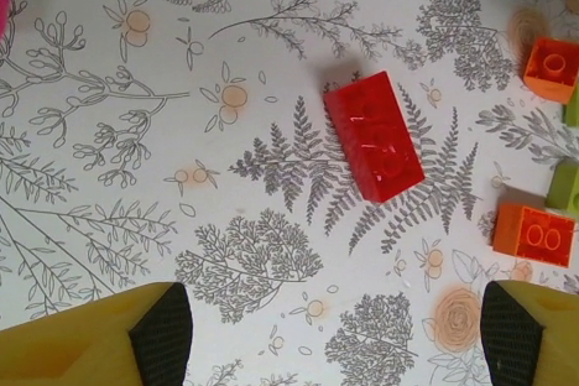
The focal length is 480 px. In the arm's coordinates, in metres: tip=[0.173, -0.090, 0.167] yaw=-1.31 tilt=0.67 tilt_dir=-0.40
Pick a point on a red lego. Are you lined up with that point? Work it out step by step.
Red lego: pixel (365, 113)
Spot straight below the gripper: (193, 215)
Error right in the picture ≈ 0.083 m
Error up in the picture ≈ 0.051 m
Picture right, in the arm's axes = (cos(yaw), sin(yaw)) = (cos(-1.31), sin(-1.31)) = (0.258, -0.966)
Picture up, in the arm's axes = (-sin(yaw), cos(yaw)) = (0.966, 0.258)
Move = error right × picture right + error up × picture up = 0.083 × (0.258, -0.966) + 0.051 × (0.966, 0.258) = (0.071, -0.067) m
Target = tip + move = (0.173, -0.090) + (0.071, -0.067) = (0.244, -0.157) m
Distance to move = √(0.071² + (-0.067)²) = 0.098 m
Lined up (within 0.02 m)? 0.098 ≥ 0.02, so no
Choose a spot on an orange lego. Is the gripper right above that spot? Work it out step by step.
Orange lego: pixel (527, 231)
Spot straight below the gripper: (193, 215)
Error right in the picture ≈ 0.197 m
Error up in the picture ≈ -0.019 m
Picture right, in the arm's axes = (cos(yaw), sin(yaw)) = (cos(-1.31), sin(-1.31)) = (0.258, -0.966)
Picture up, in the arm's axes = (-sin(yaw), cos(yaw)) = (0.966, 0.258)
Move = error right × picture right + error up × picture up = 0.197 × (0.258, -0.966) + (-0.019) × (0.966, 0.258) = (0.032, -0.195) m
Target = tip + move = (0.173, -0.090) + (0.032, -0.195) = (0.205, -0.285) m
Distance to move = √(0.032² + (-0.195)²) = 0.198 m
Lined up (within 0.02 m)? 0.198 ≥ 0.02, so no
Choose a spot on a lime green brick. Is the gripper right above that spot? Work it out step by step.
Lime green brick: pixel (577, 193)
Spot straight below the gripper: (193, 215)
Error right in the picture ≈ 0.246 m
Error up in the picture ≈ 0.002 m
Picture right, in the arm's axes = (cos(yaw), sin(yaw)) = (cos(-1.31), sin(-1.31)) = (0.258, -0.966)
Picture up, in the arm's axes = (-sin(yaw), cos(yaw)) = (0.966, 0.258)
Move = error right × picture right + error up × picture up = 0.246 × (0.258, -0.966) + 0.002 × (0.966, 0.258) = (0.065, -0.237) m
Target = tip + move = (0.173, -0.090) + (0.065, -0.237) = (0.238, -0.327) m
Distance to move = √(0.065² + (-0.237)²) = 0.246 m
Lined up (within 0.02 m)? 0.246 ≥ 0.02, so no
